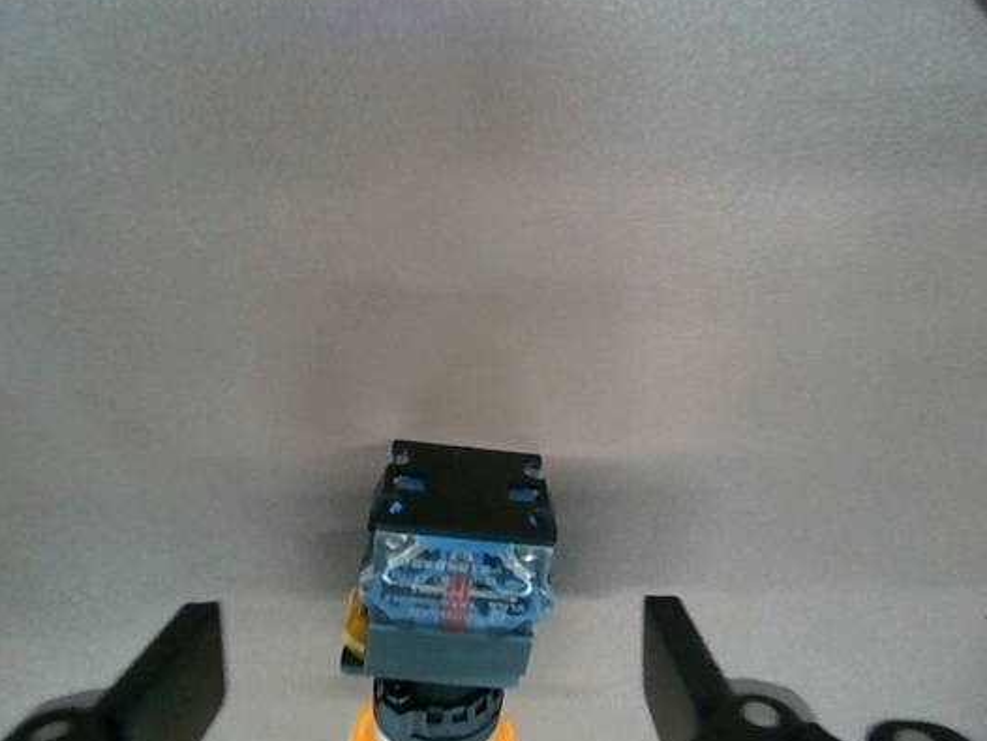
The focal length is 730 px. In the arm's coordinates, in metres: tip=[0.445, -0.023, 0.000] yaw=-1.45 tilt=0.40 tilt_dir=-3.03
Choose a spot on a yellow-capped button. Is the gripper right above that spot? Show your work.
Yellow-capped button: at (449, 597)
Going straight down, the gripper lands at: (436, 617)
Error right in the image: about 0.004 m
Error up in the image: about 0.025 m
Image right, in the arm's axes = (cos(yaw), sin(yaw)) = (cos(-1.45), sin(-1.45)) = (0.121, -0.993)
Image up, in the arm's axes = (-sin(yaw), cos(yaw)) = (0.993, 0.121)
Move = error right * image right + error up * image up = 0.004 * (0.121, -0.993) + 0.025 * (0.993, 0.121) = (0.025, -0.001) m
New position = tip + move = (0.445, -0.023) + (0.025, -0.001) = (0.470, -0.024) m
Distance to move = sqrt(0.025^2 + (-0.001)^2) = 0.025 m
Lined up (within 0.02 m)? 0.025 >= 0.02, so no
